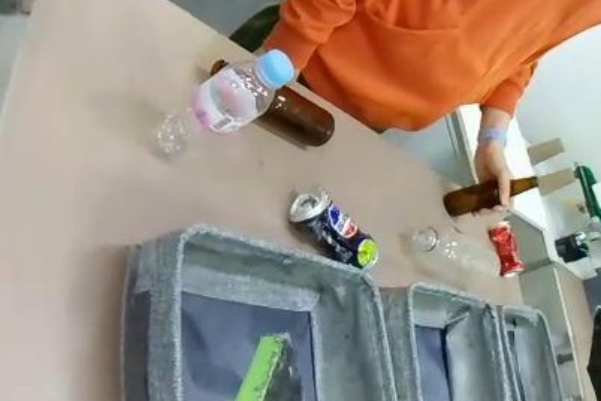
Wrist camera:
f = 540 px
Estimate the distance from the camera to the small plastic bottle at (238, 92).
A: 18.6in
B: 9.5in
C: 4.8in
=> A
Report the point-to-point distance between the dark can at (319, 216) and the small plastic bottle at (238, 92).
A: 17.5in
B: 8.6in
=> B
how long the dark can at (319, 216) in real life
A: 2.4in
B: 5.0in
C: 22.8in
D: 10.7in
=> B
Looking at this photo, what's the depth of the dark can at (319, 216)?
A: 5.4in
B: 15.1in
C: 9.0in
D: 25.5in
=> D
